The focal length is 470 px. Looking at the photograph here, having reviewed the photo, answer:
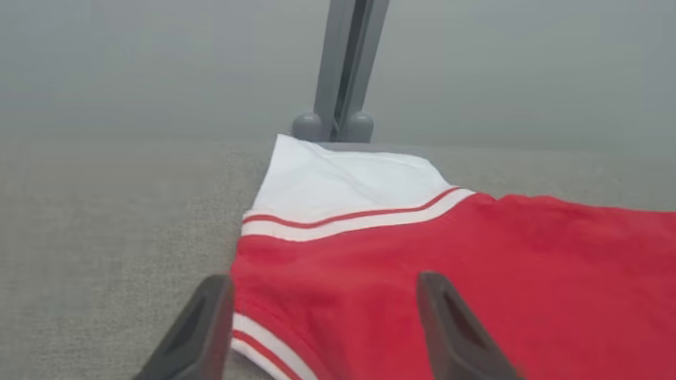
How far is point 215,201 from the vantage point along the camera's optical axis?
285mm

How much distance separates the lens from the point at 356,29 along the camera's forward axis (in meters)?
0.610

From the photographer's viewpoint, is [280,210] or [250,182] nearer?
[280,210]

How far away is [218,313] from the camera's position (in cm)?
8.9

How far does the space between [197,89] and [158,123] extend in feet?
0.231

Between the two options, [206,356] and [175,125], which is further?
[175,125]

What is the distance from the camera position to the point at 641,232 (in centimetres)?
29.0

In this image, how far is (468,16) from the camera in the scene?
0.619 metres

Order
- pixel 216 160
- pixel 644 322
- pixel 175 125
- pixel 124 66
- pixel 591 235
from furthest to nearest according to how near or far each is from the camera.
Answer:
pixel 175 125
pixel 124 66
pixel 216 160
pixel 591 235
pixel 644 322

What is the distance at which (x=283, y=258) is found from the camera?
22.8cm

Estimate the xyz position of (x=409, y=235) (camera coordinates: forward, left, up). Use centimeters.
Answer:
(26.3, -4.1, -2.6)

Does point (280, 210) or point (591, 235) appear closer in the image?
point (280, 210)

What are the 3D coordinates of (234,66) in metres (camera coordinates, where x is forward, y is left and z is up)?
(0.595, 0.128, 0.149)

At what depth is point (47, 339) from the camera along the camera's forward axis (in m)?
0.189

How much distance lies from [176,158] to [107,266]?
0.370 feet

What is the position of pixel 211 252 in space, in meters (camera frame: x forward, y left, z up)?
(0.245, 0.068, -0.033)

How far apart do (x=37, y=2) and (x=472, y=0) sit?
1.618 ft

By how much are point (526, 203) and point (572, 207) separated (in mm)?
31

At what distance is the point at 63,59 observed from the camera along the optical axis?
21.59 inches

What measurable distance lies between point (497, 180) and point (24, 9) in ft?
1.685

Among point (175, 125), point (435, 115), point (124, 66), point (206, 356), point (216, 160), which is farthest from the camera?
point (435, 115)

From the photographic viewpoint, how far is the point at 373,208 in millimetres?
274

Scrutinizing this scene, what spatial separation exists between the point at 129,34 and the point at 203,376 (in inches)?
21.77
